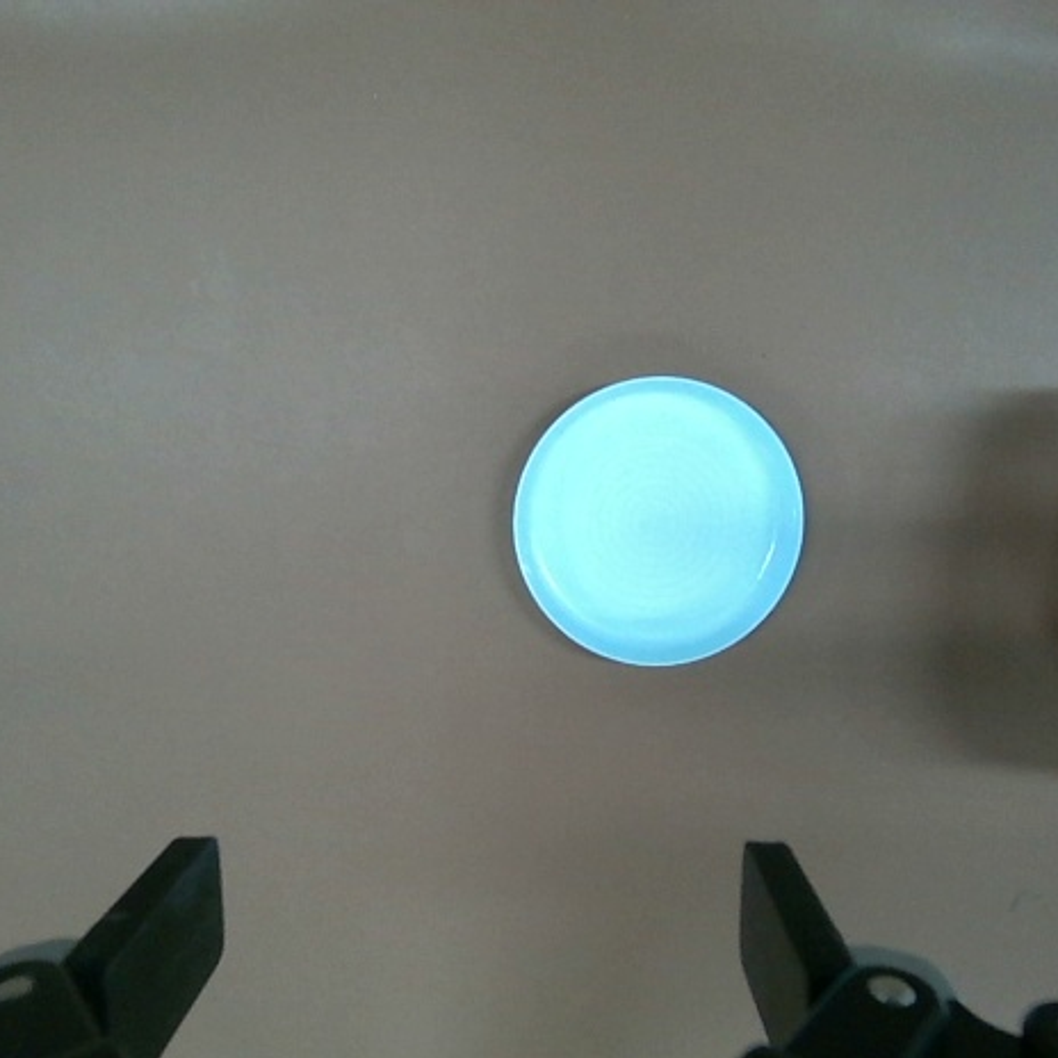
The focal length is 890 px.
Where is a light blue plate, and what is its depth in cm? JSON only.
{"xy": [657, 507], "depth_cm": 58.0}
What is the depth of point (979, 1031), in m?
0.11
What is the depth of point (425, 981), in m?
0.62
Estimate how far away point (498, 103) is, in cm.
55.0
